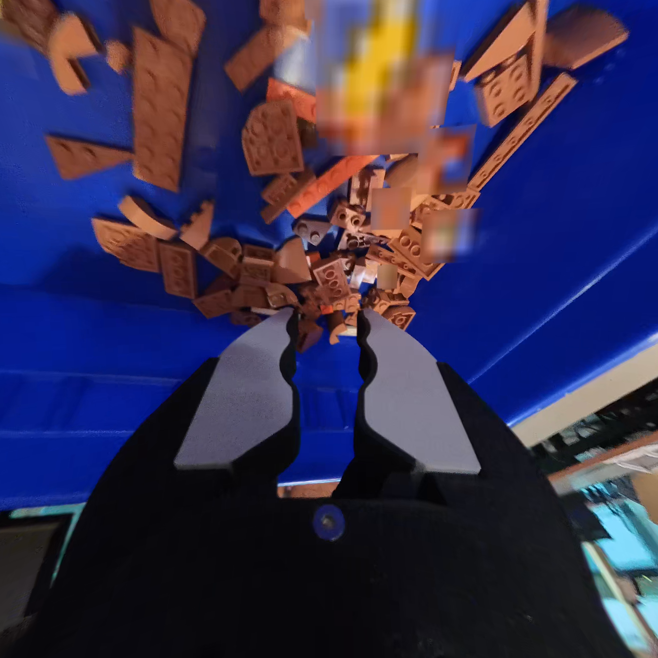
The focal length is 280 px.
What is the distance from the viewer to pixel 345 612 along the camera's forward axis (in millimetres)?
40

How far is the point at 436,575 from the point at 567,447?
2.127 meters

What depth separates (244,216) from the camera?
137 millimetres

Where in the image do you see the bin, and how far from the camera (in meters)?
[89,320], 0.148 meters

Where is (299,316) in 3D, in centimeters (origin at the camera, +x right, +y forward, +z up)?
(-1.9, 18.3, 0.8)

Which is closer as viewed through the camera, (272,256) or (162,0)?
(162,0)

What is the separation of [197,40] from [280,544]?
14.2 centimetres

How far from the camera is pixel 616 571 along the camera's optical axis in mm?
4341

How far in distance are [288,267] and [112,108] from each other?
0.091 m

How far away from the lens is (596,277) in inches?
3.91

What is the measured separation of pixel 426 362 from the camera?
0.310ft

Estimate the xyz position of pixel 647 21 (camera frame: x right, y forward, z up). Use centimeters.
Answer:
(10.4, 9.0, 10.1)

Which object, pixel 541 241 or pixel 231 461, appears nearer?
pixel 231 461

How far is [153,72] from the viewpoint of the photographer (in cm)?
9.1

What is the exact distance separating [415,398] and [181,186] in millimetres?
131

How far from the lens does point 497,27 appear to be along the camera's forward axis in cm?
10.1

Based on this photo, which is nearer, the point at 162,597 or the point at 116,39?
the point at 162,597

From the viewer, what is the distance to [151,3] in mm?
84
